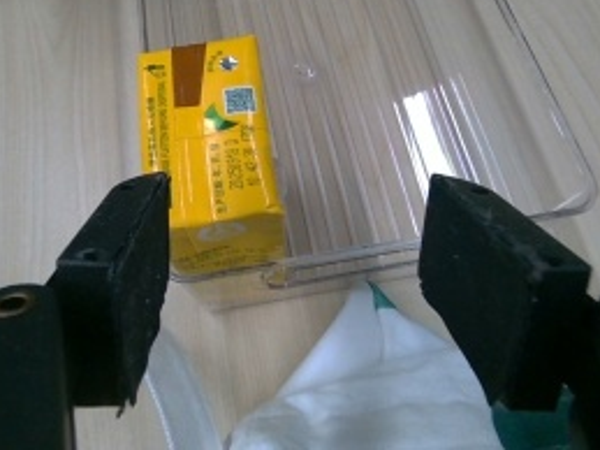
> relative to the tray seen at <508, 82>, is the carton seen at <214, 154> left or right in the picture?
Left
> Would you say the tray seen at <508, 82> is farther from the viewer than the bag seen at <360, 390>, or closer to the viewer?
Farther
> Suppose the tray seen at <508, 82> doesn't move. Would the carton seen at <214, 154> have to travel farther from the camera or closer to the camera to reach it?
Farther
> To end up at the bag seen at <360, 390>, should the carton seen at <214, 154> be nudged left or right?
Right
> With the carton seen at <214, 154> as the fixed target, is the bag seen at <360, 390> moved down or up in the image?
Up
